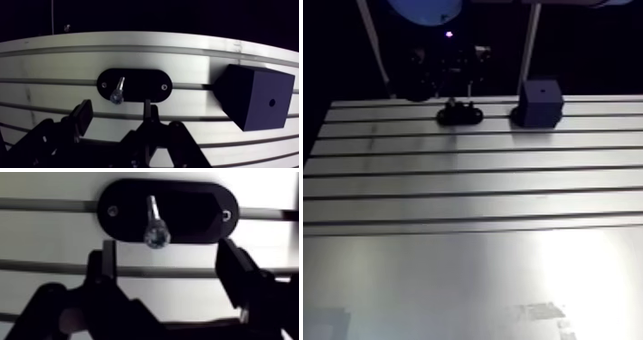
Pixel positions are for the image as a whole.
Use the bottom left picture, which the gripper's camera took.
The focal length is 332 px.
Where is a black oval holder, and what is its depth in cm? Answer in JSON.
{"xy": [198, 213], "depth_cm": 22.7}
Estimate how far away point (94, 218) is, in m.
0.244
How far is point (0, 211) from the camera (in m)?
0.244
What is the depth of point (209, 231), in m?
0.230
